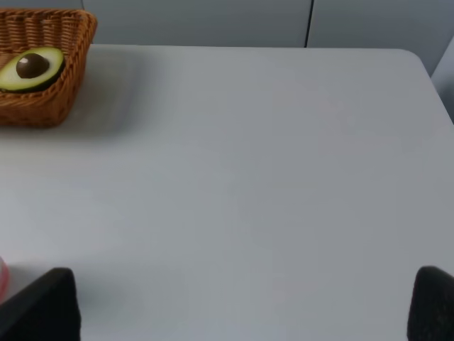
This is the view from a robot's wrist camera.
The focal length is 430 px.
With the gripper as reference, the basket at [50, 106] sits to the left.
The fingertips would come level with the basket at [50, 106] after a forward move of 378 mm.
